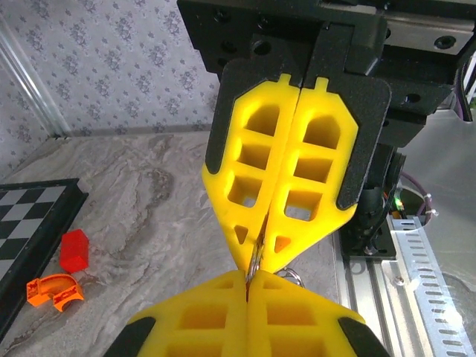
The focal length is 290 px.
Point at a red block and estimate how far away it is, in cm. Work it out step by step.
Position in the image: (75, 243)
Opposite edges: (74, 230), (74, 271)
Span in the image = 271 - 230 = 41 px
Actual span ≈ 6.4 cm
Distance = focal length · actual span / span in the image = 290 · 6.4 / 41 = 45.3 cm
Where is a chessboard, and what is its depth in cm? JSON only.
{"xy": [39, 211], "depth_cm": 49.6}
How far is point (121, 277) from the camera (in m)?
0.424
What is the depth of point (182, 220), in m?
0.493
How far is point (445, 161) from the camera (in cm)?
51.7
